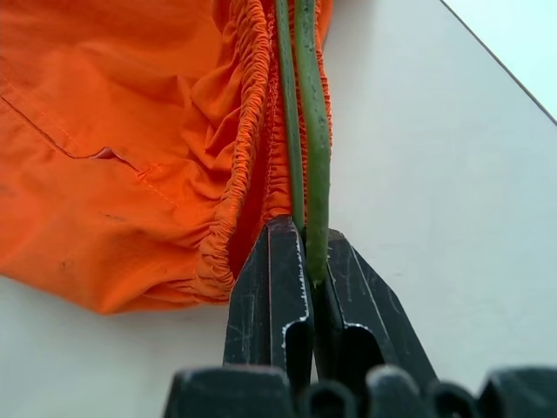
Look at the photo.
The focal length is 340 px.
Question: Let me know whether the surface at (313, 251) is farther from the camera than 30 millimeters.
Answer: Yes

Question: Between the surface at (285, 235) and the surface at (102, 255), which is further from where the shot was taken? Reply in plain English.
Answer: Between the surface at (102, 255) and the surface at (285, 235), the object deeper in the scene is the surface at (102, 255).

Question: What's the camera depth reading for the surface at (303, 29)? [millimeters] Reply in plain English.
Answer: The depth at the surface at (303, 29) is 78 millimeters.

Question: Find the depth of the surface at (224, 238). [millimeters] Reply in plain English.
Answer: In this image, the depth of the surface at (224, 238) is roughly 94 millimeters.

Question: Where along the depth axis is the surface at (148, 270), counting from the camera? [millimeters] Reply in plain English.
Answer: In this image, the depth of the surface at (148, 270) is roughly 108 millimeters.

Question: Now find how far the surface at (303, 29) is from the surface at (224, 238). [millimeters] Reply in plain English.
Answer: The distance separating the surface at (224, 238) and the surface at (303, 29) is roughly 55 millimeters.

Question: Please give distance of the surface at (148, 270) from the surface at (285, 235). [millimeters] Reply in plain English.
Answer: The straight-line distance between the surface at (148, 270) and the surface at (285, 235) is 56 millimeters.

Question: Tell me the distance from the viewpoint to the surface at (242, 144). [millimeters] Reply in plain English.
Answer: The estimated depth of the surface at (242, 144) from the camera is 97 millimeters.

